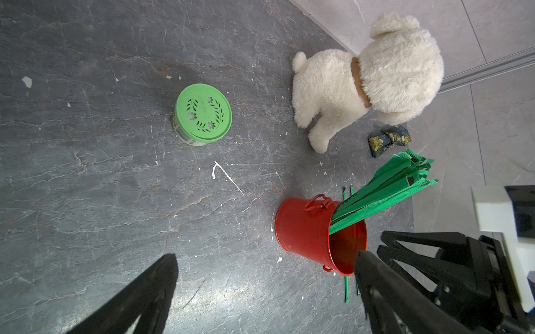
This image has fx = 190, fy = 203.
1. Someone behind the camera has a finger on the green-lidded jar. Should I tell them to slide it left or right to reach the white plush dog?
Right.
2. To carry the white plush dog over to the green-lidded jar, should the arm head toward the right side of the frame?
No.
